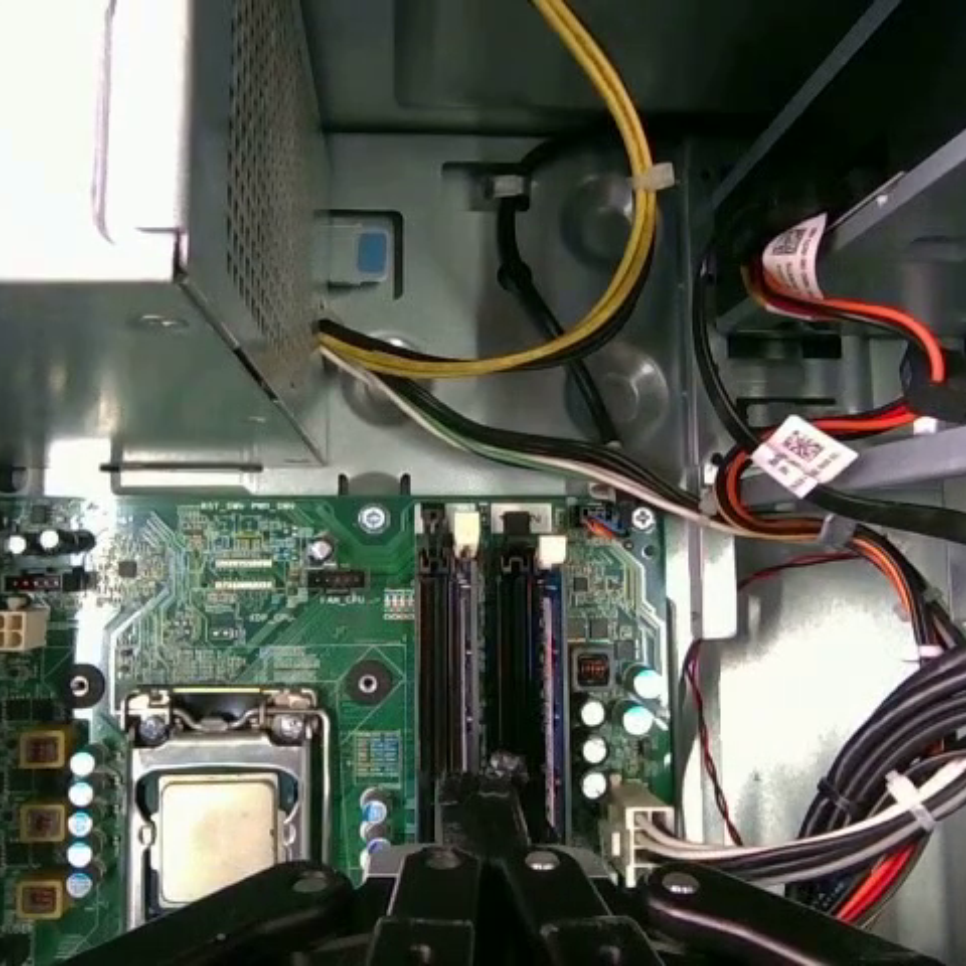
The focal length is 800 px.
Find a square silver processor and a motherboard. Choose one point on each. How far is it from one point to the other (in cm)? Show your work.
Square silver processor: pixel (218, 820), depth ≈ 20.0 cm
Motherboard: pixel (79, 713), depth ≈ 20.6 cm
Gap in the image plane ≈ 4.5 cm
Depth gap = 20.6 − 20.0 = 0.6 cm
Straight-line distance = √(gap in the image plane² + depth gap²) = √(4.5² + 0.6²) = 4.5 cm
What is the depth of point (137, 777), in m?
0.200
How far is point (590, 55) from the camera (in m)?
0.151
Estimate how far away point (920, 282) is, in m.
0.185
